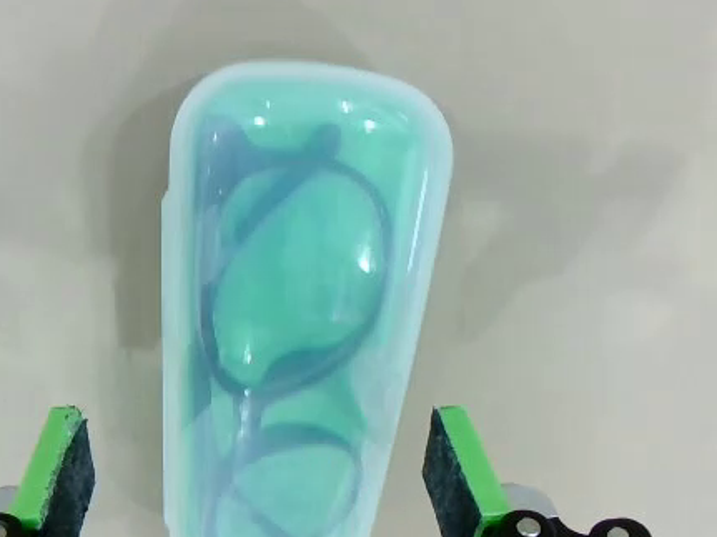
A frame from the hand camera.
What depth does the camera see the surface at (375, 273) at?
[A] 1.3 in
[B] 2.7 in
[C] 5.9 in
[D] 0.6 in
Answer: C
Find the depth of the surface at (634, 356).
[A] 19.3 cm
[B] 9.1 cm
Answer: A
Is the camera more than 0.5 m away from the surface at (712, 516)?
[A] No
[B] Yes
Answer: A
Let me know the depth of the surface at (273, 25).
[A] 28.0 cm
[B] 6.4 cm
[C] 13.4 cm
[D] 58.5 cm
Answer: C
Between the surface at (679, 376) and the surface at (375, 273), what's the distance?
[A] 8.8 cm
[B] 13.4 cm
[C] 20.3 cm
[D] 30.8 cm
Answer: B
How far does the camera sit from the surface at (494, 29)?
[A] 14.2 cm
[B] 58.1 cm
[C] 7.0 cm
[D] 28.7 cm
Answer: A
